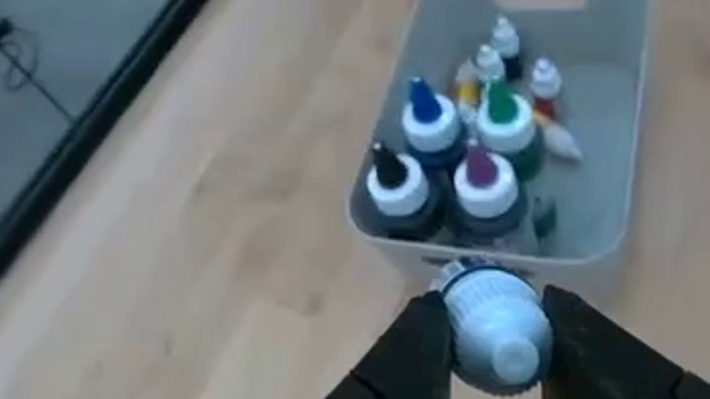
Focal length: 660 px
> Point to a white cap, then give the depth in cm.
(497, 302), 9.1 cm
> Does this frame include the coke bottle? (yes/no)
no
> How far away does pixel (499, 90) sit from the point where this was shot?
Somewhere near 31.5 cm.
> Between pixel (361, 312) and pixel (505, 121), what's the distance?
Straight line: 14.8 cm.
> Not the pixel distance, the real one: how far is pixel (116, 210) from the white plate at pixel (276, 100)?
I don't see the white plate anywhere in the frame.
